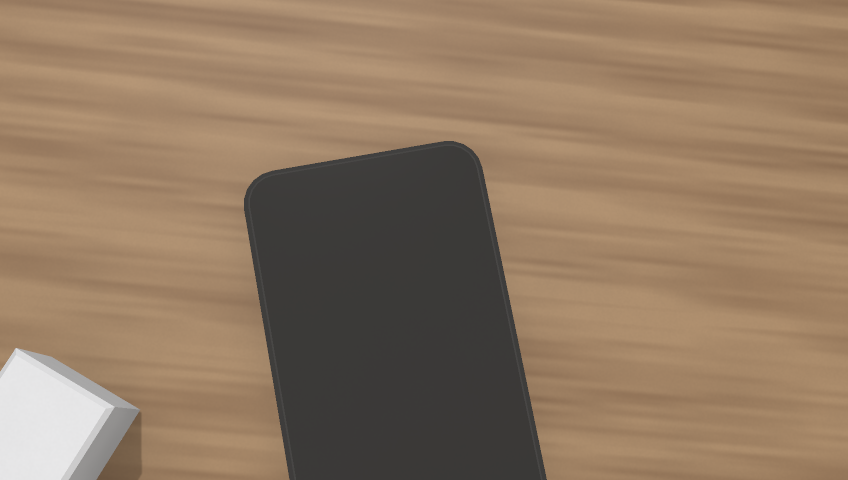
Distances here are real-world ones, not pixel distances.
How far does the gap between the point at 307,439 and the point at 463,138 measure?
4.10 inches

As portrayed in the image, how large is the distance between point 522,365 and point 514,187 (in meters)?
0.06

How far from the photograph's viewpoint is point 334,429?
12.31 inches

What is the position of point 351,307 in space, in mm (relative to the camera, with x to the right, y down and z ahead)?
(-21, 20, 319)

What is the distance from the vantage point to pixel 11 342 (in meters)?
0.32

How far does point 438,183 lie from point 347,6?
0.218 feet

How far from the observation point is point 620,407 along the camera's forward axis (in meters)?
0.33

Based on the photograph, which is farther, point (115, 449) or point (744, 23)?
point (744, 23)

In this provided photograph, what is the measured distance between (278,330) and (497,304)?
0.07 m

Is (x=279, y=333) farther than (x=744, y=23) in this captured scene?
No

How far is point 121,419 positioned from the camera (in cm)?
30.0

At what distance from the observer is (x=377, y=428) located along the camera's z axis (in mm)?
314

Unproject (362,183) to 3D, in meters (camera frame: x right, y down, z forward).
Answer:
(-0.019, -0.017, 0.326)

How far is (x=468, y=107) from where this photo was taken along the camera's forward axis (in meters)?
0.34

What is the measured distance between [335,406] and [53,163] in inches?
4.50

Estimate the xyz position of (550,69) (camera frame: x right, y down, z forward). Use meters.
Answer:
(0.040, -0.054, 0.345)

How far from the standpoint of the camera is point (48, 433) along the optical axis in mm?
281

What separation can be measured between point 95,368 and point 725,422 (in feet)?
0.62

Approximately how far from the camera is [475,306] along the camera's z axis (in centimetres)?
32.2

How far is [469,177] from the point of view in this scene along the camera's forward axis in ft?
1.08
